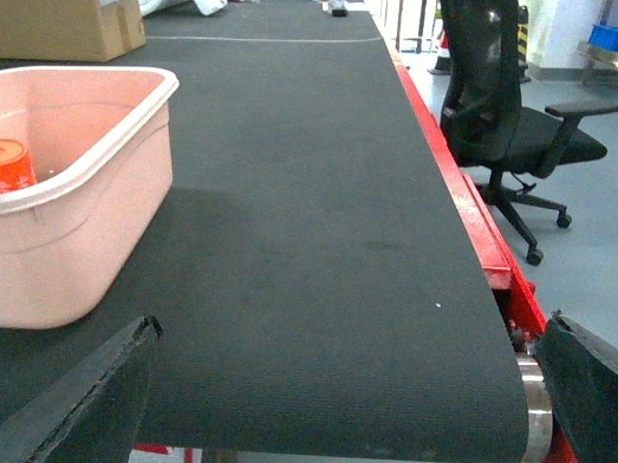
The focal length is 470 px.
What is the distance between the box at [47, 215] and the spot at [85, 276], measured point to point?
About 7.4 centimetres
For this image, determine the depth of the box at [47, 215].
About 32.4 centimetres
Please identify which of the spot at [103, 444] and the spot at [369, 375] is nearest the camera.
The spot at [103, 444]
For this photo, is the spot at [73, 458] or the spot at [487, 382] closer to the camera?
The spot at [73, 458]
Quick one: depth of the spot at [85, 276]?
About 38.1 centimetres
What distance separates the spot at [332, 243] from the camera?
About 51.8 centimetres
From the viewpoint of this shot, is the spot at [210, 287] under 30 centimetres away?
No
